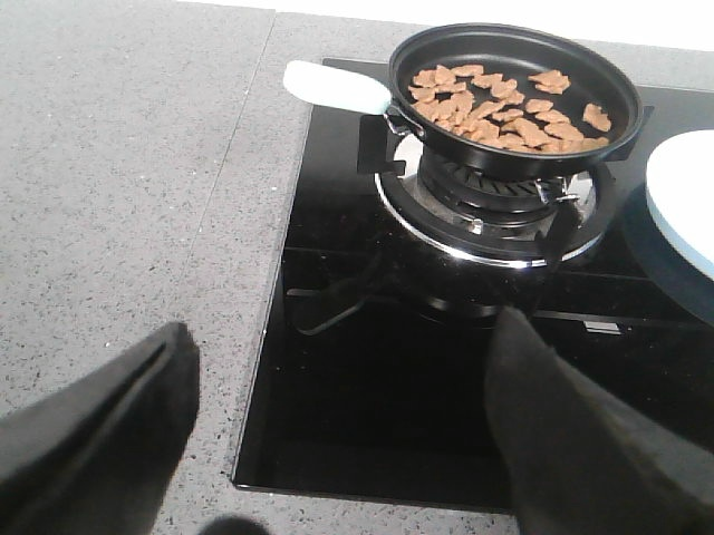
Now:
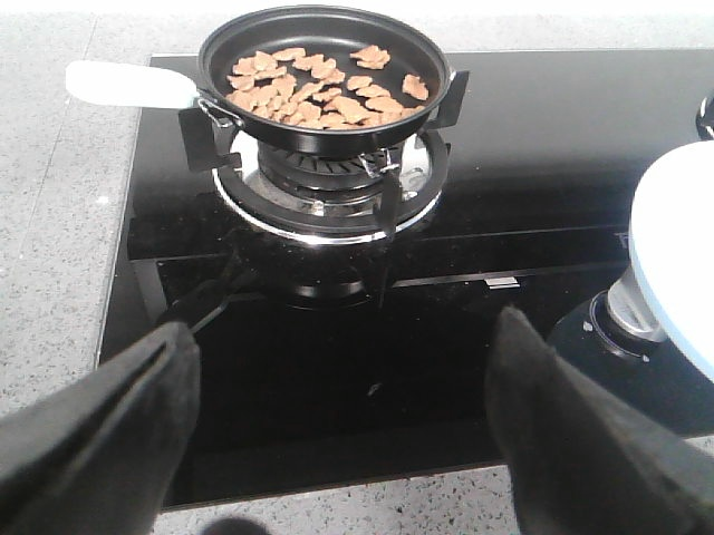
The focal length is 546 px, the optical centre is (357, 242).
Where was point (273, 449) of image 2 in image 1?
[420, 459]
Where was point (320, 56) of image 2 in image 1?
[499, 75]
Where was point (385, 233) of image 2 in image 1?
[546, 262]
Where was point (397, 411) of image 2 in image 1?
hidden
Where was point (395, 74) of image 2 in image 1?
[575, 101]
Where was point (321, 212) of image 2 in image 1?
[479, 230]
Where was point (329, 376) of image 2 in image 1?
[479, 397]
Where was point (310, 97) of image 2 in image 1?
[490, 116]
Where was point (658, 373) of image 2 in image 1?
out of view
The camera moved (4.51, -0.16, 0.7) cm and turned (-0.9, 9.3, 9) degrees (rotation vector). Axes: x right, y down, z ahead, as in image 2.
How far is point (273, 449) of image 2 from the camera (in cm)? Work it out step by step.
In image 1: (420, 459)
Lens distortion: small
Without the rotation = (420, 459) rotated by (0.9, -9.3, -9) degrees = (363, 442)
Parallax in x = 363 - 273 = 90 px
Pixels from centre = 363 - 357 = 6 px
Depth = (focal length * move right - pixels from centre * move ahead) / parallax = (546 * 4.51 - 6 * 0.7) / 90 = (2462.46 - 4.2) / 90 = 2458.26 / 90 = 27.3 cm
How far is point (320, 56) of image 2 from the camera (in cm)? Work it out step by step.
In image 1: (499, 75)
Lens distortion: small
Without the rotation = (499, 75) rotated by (0.9, -9.3, -9) degrees = (381, 57)
Parallax in x = 381 - 320 = 61 px
Pixels from centre = 381 - 357 = 24 px
Depth = (focal length * move right - pixels from centre * move ahead) / parallax = (546 * 4.51 - 24 * 0.7) / 61 = (2462.46 - 16.8) / 61 = 2445.66 / 61 = 40.1 cm
